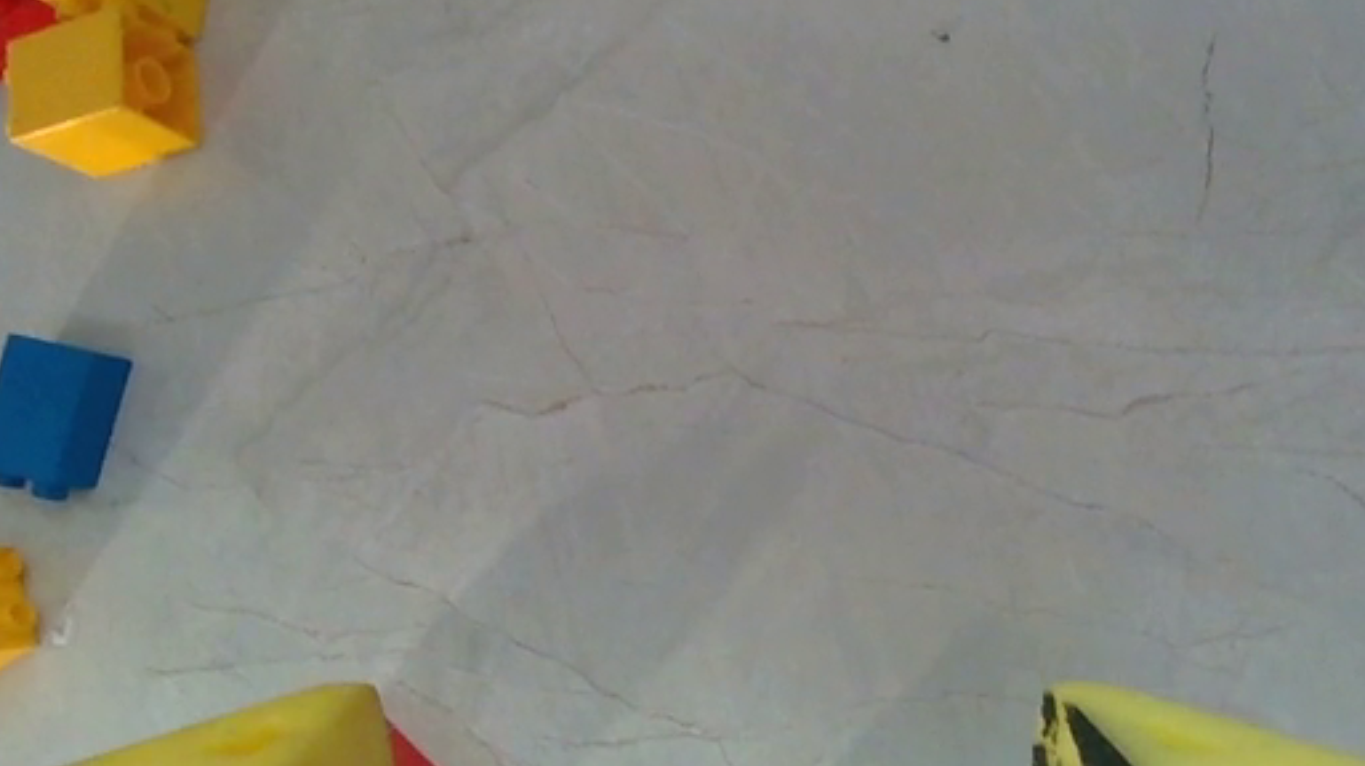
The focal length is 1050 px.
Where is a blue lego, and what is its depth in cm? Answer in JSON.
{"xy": [51, 408], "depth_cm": 28.9}
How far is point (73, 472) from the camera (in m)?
0.290
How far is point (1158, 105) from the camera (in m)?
0.244
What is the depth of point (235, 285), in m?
0.300
